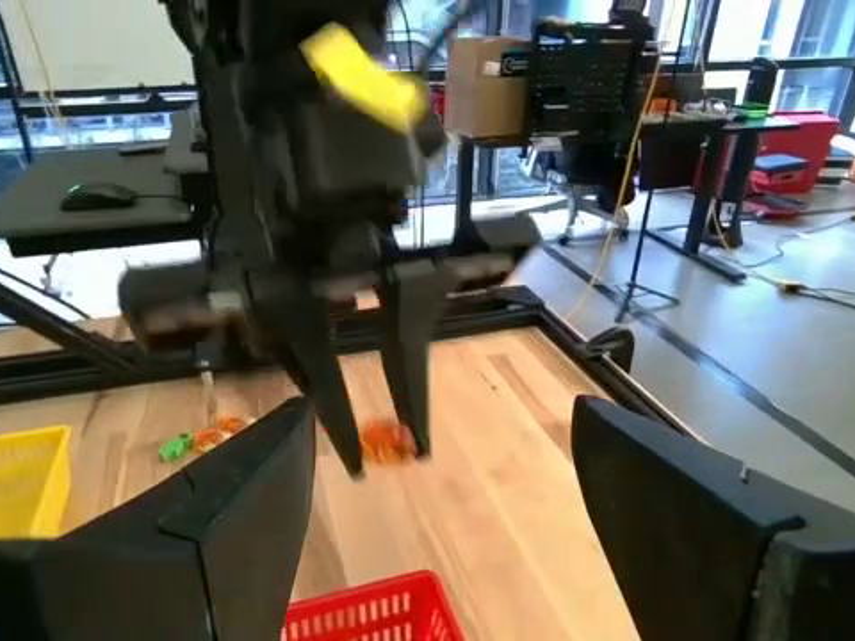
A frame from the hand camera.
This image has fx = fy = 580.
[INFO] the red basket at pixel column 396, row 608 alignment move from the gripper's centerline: Left 1 cm, then down 24 cm
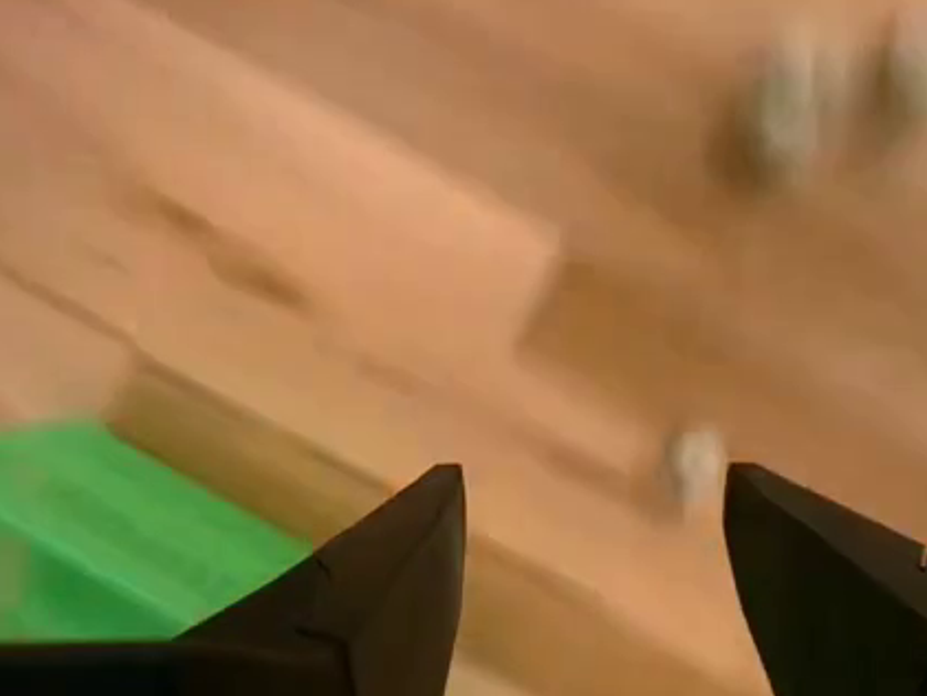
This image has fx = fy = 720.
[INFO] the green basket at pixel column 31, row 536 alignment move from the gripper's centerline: Left 13 cm, then down 4 cm
